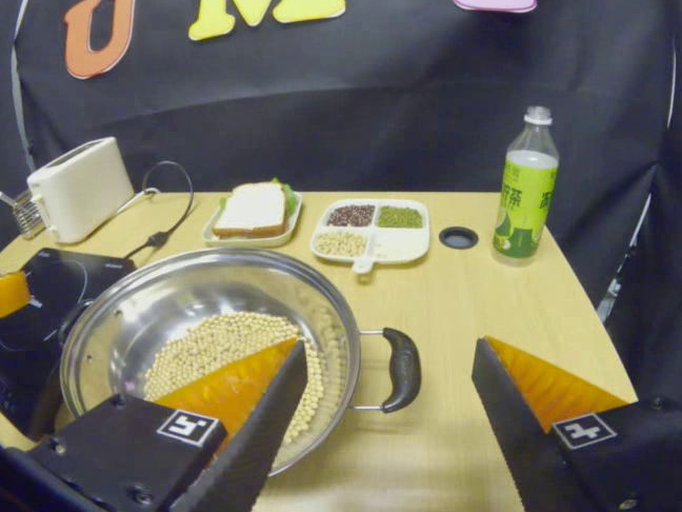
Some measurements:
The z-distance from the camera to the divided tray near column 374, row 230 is 47 centimeters.
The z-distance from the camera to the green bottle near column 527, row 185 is 32 centimeters.
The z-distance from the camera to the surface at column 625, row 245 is 68 centimeters.
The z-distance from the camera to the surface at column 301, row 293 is 32 centimeters.
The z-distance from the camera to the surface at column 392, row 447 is 23 centimeters.
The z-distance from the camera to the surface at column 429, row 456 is 22 centimeters.
